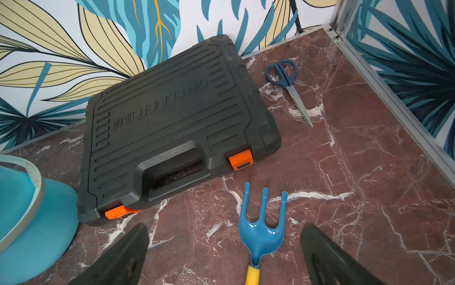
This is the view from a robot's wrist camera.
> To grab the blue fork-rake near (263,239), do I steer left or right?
Right.
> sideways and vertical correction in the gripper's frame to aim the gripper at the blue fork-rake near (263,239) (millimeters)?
Right: 61 millimeters; down: 154 millimeters.
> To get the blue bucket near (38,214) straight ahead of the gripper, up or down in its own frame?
Down.
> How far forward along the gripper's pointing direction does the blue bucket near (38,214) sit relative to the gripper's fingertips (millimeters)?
Approximately 115 millimeters.
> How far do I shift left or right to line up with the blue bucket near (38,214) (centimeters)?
Left: 29.8 centimeters.
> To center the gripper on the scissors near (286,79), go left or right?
Right.
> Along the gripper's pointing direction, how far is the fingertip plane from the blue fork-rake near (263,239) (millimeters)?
Approximately 99 millimeters.
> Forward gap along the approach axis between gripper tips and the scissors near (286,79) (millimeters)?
Approximately 306 millimeters.
